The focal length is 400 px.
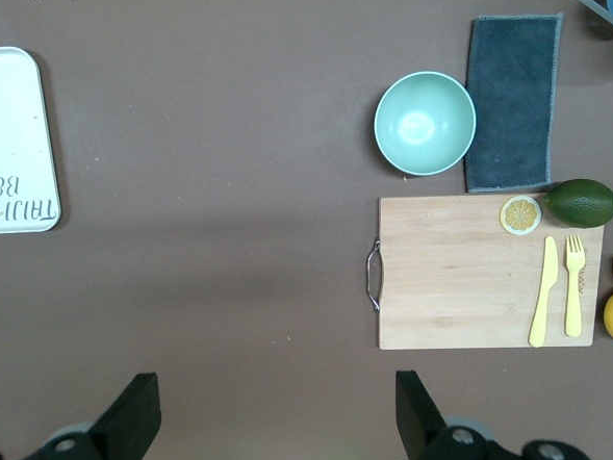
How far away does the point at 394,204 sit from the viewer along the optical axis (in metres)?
0.592

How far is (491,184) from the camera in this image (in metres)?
0.587

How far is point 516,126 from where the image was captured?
0.575 metres

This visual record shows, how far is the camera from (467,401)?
0.647 metres

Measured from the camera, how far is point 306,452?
0.671 m

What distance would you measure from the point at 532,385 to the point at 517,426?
74mm

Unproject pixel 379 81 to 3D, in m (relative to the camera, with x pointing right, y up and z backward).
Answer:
(0.104, 0.211, -0.572)

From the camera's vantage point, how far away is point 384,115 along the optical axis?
1.822 ft

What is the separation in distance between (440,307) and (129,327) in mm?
491

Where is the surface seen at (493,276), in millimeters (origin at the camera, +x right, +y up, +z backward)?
(282, -70, -605)

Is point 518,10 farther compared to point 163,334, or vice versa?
point 163,334

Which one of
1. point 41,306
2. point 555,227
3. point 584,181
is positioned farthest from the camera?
point 41,306

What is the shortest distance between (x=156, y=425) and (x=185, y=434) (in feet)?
2.014

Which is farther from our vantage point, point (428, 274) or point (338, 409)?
point (338, 409)

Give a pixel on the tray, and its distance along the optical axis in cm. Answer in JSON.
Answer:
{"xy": [11, 137], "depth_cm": 59.7}

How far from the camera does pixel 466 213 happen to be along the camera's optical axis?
1.939 ft

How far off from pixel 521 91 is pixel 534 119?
44mm

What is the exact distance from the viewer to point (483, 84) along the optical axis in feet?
1.856
